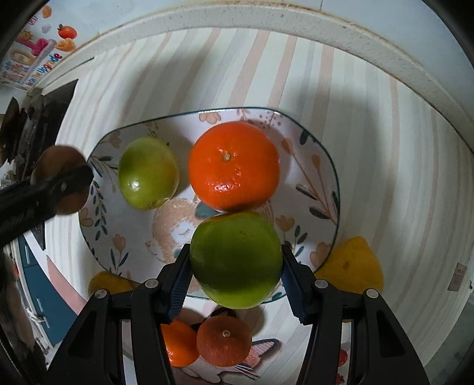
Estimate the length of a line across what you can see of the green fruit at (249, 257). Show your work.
Physical size ≈ 5.1 cm
Edge pixels: (192, 270), (282, 251)
Size in pixels = √((282 - 192)² + (270 - 251)²) = 92 px
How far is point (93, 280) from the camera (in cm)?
14.6
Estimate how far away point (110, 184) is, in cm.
18.0
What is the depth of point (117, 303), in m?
0.06
